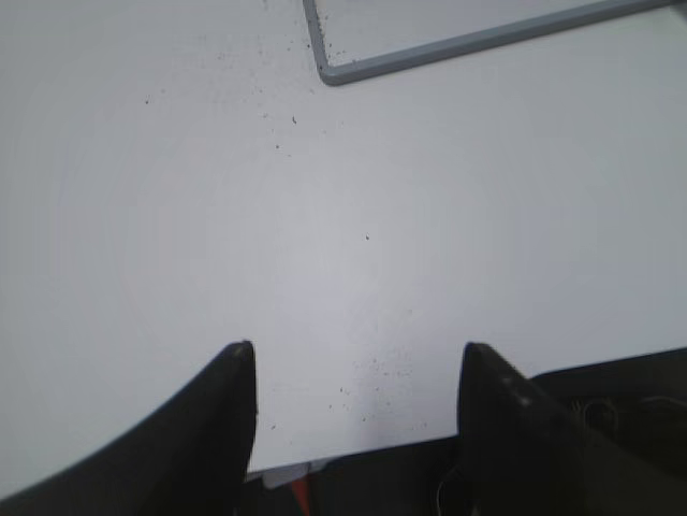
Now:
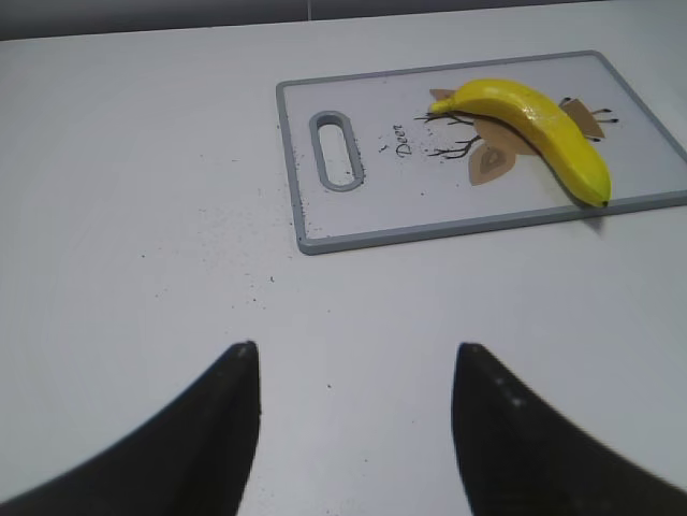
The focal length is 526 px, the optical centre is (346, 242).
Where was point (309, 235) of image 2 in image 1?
[332, 62]
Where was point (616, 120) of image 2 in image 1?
out of view
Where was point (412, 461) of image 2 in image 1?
[457, 310]
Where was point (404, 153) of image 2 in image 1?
out of view
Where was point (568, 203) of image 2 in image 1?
out of view
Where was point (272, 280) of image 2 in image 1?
[294, 121]
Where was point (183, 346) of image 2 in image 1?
[209, 205]
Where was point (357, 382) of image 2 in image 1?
[397, 232]
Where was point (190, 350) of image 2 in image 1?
[218, 209]
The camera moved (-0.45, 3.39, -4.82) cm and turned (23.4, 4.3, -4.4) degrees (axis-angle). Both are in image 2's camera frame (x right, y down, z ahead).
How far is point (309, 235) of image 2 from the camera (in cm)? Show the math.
Same point in image 1: (332, 62)
Lens distortion: small
Corrected for the turn = (332, 62) rotated by (-23.4, -4.3, 4.4) degrees = (299, 281)
Shift in y = 281 - 235 = 46 px
Pixels from centre = 281 - 242 = 39 px
Depth = (focal length × move down - pixels from centre × move ahead) / shift = (526 × 3.39 - 39 × (-4.82)) / 46 = (1783.14 - (-187.98)) / 46 = 1971.12 / 46 = 42.9 cm
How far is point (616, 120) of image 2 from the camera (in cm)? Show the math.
Same point in image 1: out of view, so can't triangulate
Depth ≈ 52.0 cm
